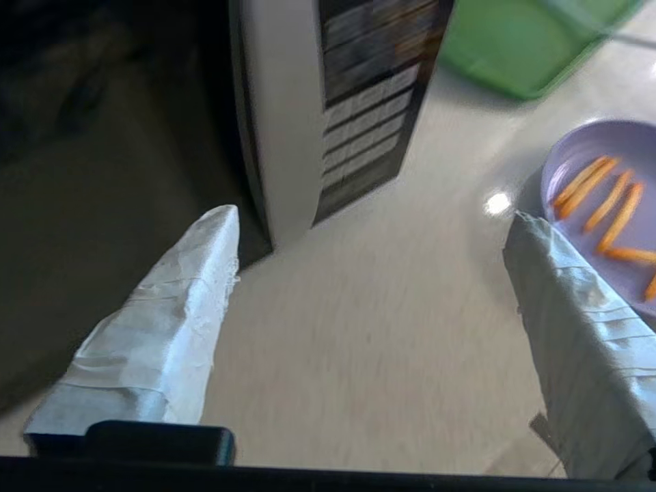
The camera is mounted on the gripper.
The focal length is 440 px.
### In this picture, how far from the camera is point 22,226? Measure in m.
Approx. 0.180 m

### Say the depth of point 85,294. Measure in m.
Approx. 0.238 m

### For the log: distance between point 518,456 and point 231,355? Measure in m.
Approx. 0.203 m

### What's the camera's distance to point 614,74? Measure in m.
Approx. 0.475 m

### How far is point 363,361 away from point 614,74? Measure in m.
Approx. 0.432 m

